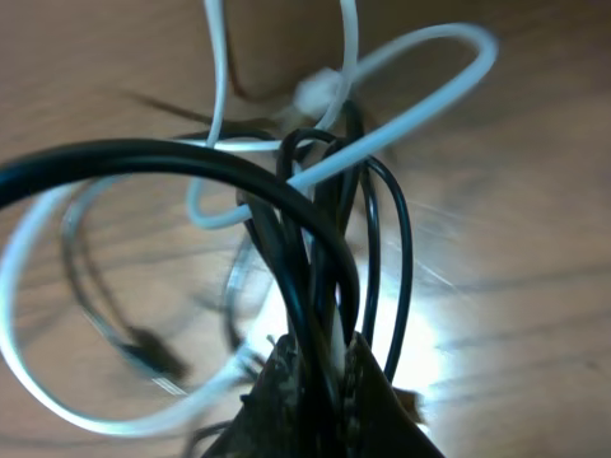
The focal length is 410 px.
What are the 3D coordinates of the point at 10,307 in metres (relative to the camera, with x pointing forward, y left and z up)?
(0.194, 0.138, -0.037)

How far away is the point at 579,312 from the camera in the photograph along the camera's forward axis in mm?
166

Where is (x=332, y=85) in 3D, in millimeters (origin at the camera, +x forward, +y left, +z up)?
(155, -10, 54)

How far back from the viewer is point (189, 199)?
0.562 feet

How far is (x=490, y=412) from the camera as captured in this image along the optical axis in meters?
0.180

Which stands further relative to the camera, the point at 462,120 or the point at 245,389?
the point at 245,389

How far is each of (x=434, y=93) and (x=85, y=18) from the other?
5.38 inches

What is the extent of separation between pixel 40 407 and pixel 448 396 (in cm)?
19.8

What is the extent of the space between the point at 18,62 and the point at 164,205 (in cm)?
8.1

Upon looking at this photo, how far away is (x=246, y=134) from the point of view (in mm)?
163

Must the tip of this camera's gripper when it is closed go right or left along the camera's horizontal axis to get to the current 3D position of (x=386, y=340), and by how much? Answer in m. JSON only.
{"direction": "right", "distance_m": 0.034}

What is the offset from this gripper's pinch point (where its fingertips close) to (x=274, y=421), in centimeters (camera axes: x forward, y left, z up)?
(-3.4, 0.6, 0.6)

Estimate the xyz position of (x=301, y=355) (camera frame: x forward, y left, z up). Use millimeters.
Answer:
(81, 1, -25)

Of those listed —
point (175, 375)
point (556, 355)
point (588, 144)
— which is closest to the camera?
point (588, 144)

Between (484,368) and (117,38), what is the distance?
0.201 metres

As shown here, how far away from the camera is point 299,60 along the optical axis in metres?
0.154

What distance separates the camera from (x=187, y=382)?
193 millimetres

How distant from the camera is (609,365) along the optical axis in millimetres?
169

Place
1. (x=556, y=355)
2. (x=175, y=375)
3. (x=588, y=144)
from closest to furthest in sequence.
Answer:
(x=588, y=144)
(x=556, y=355)
(x=175, y=375)

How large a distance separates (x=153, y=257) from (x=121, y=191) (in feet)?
0.102

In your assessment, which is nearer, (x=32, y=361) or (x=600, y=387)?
(x=600, y=387)

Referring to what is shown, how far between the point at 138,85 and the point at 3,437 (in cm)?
19.3

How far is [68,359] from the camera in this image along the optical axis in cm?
19.8

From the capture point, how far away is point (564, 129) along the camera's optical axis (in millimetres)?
150

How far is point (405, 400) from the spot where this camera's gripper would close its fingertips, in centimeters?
10.7

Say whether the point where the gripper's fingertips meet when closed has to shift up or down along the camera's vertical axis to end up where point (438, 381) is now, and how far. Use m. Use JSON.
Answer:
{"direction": "down", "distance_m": 0.032}

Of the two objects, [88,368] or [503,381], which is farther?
[88,368]
